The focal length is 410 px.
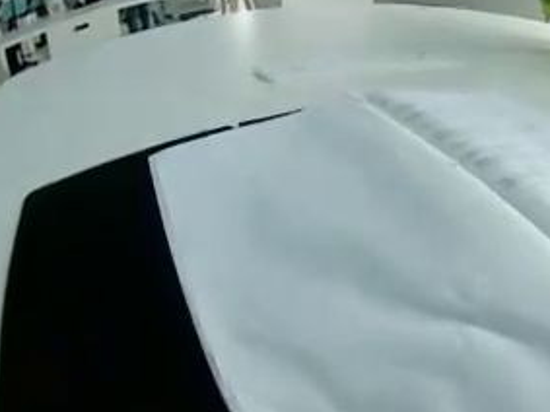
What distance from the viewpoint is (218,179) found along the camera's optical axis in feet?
0.887

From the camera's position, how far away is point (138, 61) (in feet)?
1.980

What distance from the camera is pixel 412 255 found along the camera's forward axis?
0.193 m

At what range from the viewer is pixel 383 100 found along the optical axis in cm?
34.9

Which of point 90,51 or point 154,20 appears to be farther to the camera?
point 154,20

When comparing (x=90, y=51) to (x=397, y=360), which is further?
(x=90, y=51)

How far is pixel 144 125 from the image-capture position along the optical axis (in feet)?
1.221

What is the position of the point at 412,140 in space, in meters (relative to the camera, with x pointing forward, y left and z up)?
(0.285, -0.098, 0.050)

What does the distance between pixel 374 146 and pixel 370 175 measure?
0.039 metres

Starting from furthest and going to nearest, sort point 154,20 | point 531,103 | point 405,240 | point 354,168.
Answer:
point 154,20 > point 531,103 > point 354,168 > point 405,240

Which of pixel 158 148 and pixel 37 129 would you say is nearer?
pixel 158 148

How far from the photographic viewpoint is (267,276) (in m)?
0.194

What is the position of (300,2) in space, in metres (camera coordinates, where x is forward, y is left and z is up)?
(2.625, -0.100, 1.426)

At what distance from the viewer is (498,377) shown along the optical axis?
0.132 meters

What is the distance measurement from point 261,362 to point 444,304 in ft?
0.275

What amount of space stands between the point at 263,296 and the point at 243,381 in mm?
44

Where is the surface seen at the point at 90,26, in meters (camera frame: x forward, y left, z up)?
(1.904, 1.028, 0.991)

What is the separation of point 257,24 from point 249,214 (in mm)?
645

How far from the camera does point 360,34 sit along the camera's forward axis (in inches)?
25.93

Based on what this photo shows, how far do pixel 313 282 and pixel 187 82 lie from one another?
35.6 cm

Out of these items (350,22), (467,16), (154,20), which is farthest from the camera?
(154,20)

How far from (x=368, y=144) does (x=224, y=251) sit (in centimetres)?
13.5

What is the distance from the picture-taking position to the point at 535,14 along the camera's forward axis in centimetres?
211.1
